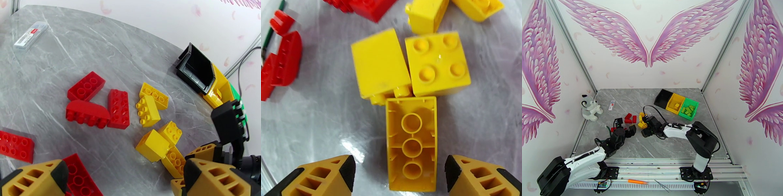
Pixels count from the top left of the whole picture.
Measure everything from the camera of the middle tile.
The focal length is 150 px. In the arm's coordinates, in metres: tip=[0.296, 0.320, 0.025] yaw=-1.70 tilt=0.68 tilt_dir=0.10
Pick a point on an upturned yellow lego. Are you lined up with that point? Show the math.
Upturned yellow lego: pixel (411, 143)
Spot straight below the gripper: (402, 163)
Error right in the picture: about 0.006 m
Error up in the picture: about 0.014 m
Picture right, in the arm's axes = (cos(yaw), sin(yaw)) = (cos(-1.70), sin(-1.70)) = (-0.129, -0.992)
Picture up, in the arm's axes = (-sin(yaw), cos(yaw)) = (0.992, -0.129)
Move = error right * picture right + error up * picture up = 0.006 * (-0.129, -0.992) + 0.014 * (0.992, -0.129) = (0.013, -0.008) m
New position = tip + move = (0.296, 0.320) + (0.013, -0.008) = (0.309, 0.312) m
Distance to move = sqrt(0.013^2 + (-0.008)^2) = 0.015 m
Lined up (within 0.02 m)? 0.015 < 0.02, so yes
